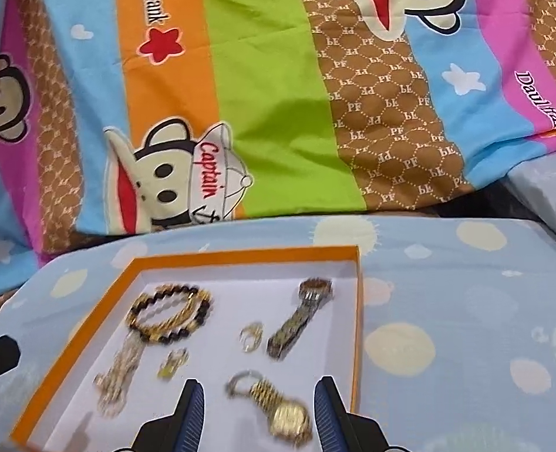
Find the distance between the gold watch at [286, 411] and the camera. It's about 17.6 centimetres away.
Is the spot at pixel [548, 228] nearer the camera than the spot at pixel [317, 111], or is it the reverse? The nearer one is the spot at pixel [548, 228].
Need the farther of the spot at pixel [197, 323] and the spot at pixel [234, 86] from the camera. That would be the spot at pixel [234, 86].
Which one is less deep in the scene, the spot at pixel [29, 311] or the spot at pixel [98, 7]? That would be the spot at pixel [29, 311].
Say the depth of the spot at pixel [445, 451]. 14.8 centimetres.
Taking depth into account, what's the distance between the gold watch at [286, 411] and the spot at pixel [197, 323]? It's about 12.0 centimetres.
